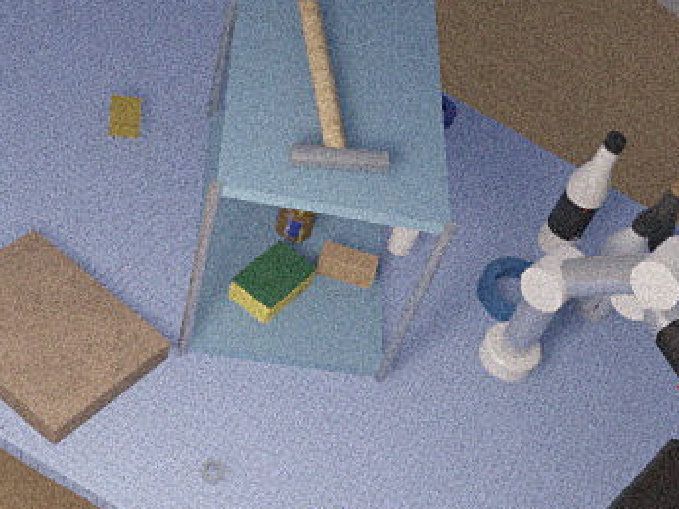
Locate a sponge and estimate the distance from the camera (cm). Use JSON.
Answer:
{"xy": [272, 280], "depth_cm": 138.2}

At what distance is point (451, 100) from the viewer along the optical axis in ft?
5.798

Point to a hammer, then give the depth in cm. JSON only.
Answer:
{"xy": [327, 108], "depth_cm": 120.0}

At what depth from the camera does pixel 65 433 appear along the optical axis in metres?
1.226

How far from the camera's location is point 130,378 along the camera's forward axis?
4.191 feet

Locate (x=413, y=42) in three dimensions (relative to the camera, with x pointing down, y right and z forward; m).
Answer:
(-0.271, 0.096, 1.359)

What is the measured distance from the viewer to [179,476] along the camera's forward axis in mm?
1234

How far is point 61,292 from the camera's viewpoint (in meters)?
1.319

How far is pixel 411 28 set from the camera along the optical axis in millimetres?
1377

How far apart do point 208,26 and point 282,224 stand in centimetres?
46.4

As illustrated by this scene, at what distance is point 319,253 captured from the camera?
148.5cm

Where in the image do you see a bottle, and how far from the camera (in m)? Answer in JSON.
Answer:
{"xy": [582, 196], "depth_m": 1.519}

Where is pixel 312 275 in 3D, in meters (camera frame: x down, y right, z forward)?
(0.028, -0.036, 1.415)

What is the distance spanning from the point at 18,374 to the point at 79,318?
10.5 centimetres

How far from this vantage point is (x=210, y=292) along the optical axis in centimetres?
139.6
